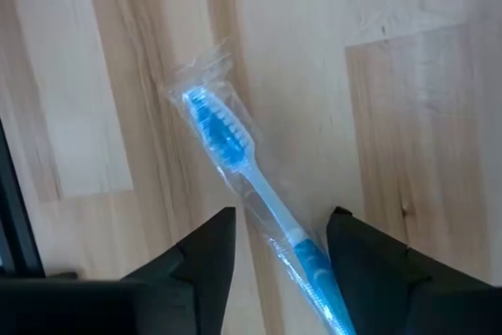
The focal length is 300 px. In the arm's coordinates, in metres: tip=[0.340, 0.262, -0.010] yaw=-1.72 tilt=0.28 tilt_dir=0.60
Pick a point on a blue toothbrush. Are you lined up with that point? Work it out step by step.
Blue toothbrush: pixel (228, 140)
Spot straight below the gripper: (283, 220)
Error right in the image ≈ -0.019 m
Error up in the image ≈ 0.028 m
Image right, in the arm's axes = (cos(yaw), sin(yaw)) = (cos(-1.72), sin(-1.72)) = (-0.149, -0.989)
Image up, in the arm's axes = (-sin(yaw), cos(yaw)) = (0.989, -0.149)
Move = error right × image right + error up × image up = -0.019 × (-0.149, -0.989) + 0.028 × (0.989, -0.149) = (0.031, 0.015) m
Goal = tip + move = (0.340, 0.262) + (0.031, 0.015) = (0.371, 0.277) m
Length of the move = √(0.031² + 0.015²) = 0.034 m
Lined up (within 0.02 m)? 0.034 ≥ 0.02, so no
